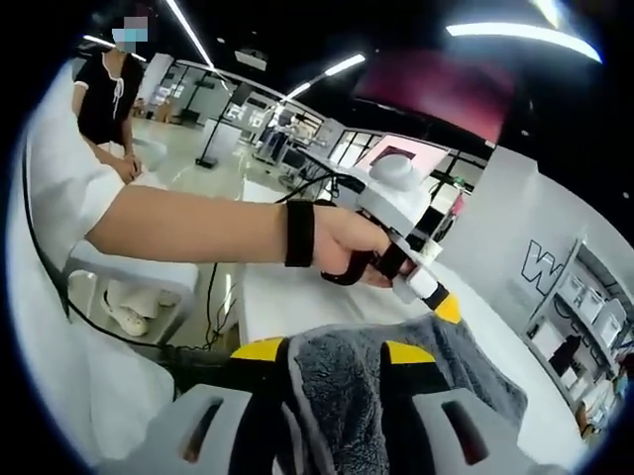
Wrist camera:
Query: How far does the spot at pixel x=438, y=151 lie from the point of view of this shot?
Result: approximately 54.5 cm
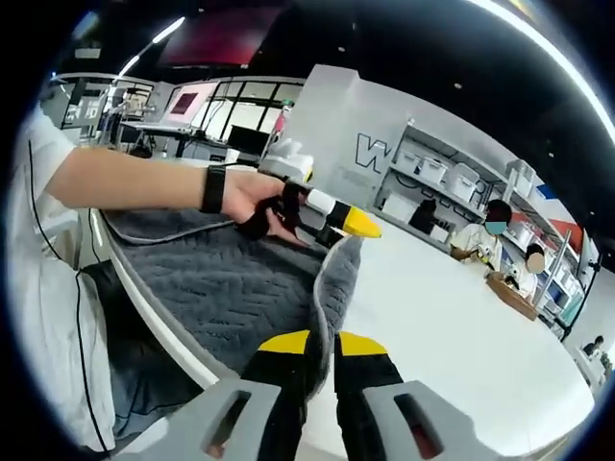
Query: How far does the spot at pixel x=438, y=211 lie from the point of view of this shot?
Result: approximately 251.9 cm
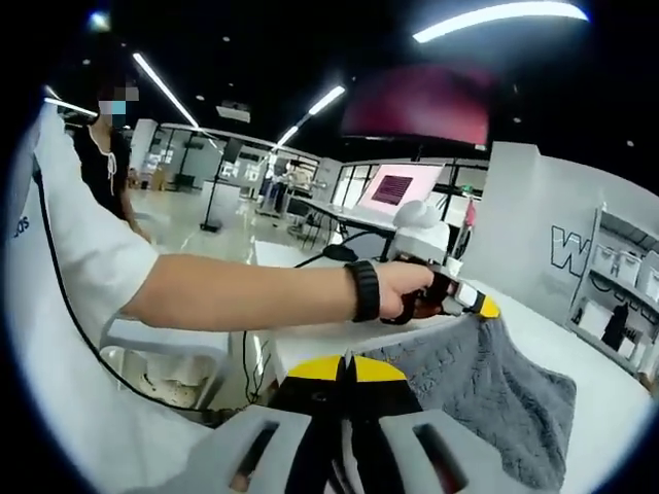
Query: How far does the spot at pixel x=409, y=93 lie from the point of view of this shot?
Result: approximately 57.9 cm
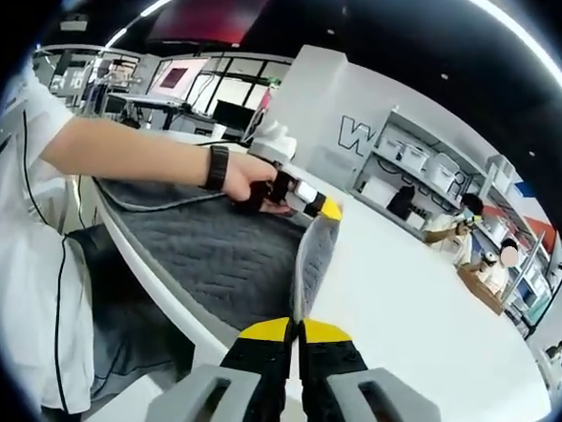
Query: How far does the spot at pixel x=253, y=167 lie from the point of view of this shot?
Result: approximately 27.0 cm
